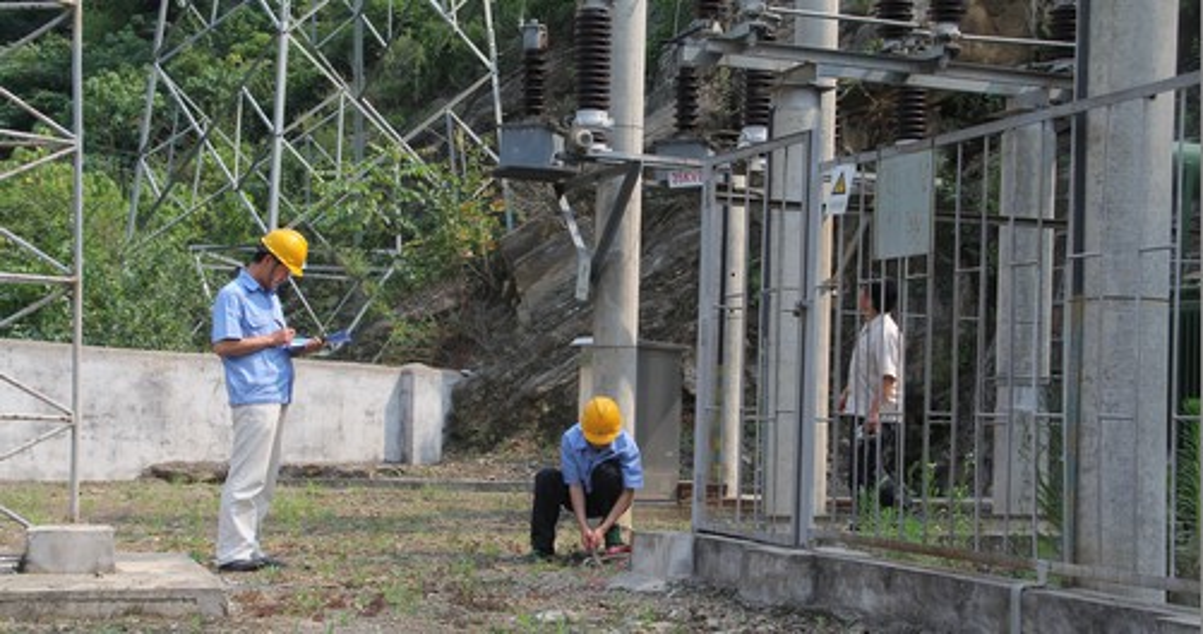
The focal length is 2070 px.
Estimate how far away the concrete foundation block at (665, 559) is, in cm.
1174.2
